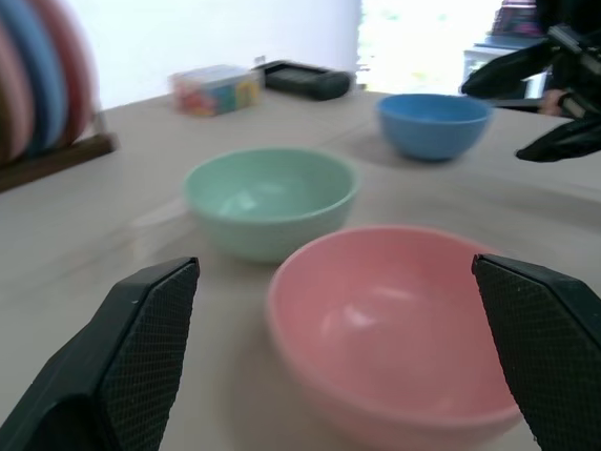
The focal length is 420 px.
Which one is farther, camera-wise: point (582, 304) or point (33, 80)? Point (33, 80) is further.
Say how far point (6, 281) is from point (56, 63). About 26.1 centimetres, straight-line.
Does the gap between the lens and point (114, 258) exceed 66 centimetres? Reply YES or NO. NO
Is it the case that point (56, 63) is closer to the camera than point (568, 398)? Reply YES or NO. NO
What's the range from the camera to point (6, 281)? Maybe 31.1 centimetres.
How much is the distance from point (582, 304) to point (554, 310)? That's roughly 0.4 centimetres.
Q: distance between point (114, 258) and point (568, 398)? They're about 33.0 centimetres apart.
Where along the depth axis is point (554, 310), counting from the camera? Approximately 7.0 centimetres.
